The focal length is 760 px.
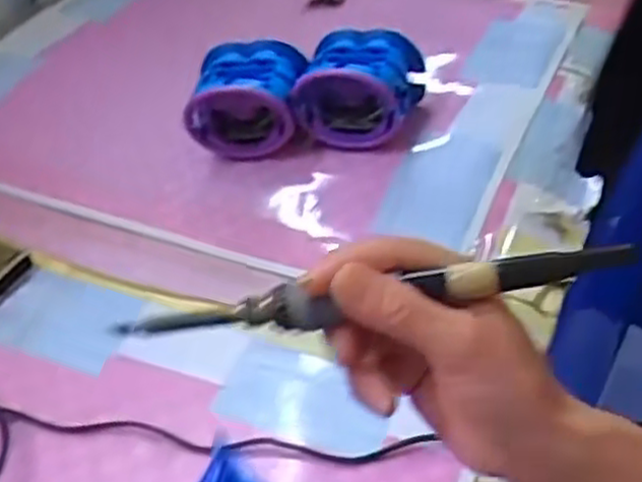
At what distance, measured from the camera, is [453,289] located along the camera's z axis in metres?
0.307

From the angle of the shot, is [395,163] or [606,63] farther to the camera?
[606,63]

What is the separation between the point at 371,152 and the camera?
58.9cm

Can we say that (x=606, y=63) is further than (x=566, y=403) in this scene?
Yes

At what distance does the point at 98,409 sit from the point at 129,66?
17.66 inches

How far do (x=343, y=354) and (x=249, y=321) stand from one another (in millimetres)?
42

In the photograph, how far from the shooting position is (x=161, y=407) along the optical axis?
46.4cm

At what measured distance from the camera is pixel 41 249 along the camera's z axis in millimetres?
587

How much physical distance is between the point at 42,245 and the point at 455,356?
0.398m

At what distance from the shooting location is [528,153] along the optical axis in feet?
1.884

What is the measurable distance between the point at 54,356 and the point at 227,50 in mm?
269

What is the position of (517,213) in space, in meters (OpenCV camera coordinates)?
(0.140, -0.020, 0.536)

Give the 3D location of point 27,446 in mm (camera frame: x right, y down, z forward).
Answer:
(-174, 122, 462)

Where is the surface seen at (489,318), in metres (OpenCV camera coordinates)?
(0.067, 0.031, 0.303)

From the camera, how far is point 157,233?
22.88 inches

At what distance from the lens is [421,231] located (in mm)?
549

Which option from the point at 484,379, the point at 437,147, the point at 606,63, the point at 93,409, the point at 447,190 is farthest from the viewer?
the point at 606,63

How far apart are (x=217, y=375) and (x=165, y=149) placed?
0.797 feet

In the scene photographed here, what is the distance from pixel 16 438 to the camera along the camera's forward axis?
46.5 cm

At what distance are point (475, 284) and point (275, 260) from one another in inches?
10.13

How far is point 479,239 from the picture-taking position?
523 millimetres

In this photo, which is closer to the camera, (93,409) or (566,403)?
(566,403)

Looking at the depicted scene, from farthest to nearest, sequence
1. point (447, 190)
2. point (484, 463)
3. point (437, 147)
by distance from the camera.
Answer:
point (437, 147)
point (447, 190)
point (484, 463)
